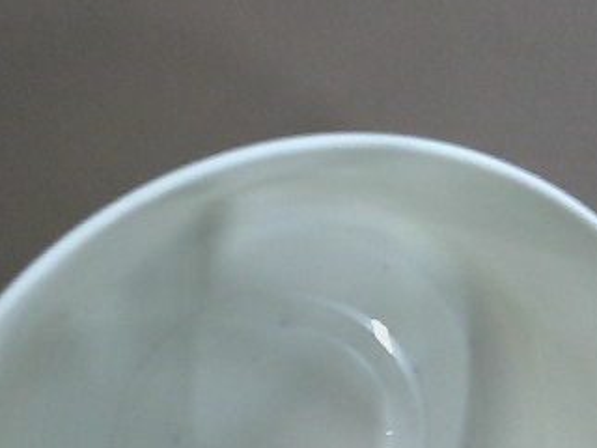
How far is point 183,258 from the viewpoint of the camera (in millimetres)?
159

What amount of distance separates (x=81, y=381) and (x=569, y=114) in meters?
0.111

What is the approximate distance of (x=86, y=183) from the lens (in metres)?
0.162

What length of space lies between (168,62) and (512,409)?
0.309 ft

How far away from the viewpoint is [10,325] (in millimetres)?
149

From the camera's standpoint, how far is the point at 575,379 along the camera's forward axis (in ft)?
0.556

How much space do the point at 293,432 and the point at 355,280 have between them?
0.102 ft

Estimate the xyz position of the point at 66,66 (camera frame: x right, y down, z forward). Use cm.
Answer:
(-4.4, -3.0, 16.1)

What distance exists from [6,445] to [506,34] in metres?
0.124

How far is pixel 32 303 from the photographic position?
15.0 centimetres

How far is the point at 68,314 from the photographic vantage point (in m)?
0.154

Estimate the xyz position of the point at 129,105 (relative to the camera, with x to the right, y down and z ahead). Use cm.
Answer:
(-3.2, -2.3, 16.3)

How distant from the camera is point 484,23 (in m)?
0.176

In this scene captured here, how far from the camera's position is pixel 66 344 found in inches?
6.10

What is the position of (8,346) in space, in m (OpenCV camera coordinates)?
(-0.050, 0.021, 0.150)

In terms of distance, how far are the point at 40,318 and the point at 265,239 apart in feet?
0.140

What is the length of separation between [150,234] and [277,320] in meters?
0.030

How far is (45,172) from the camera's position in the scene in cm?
16.1
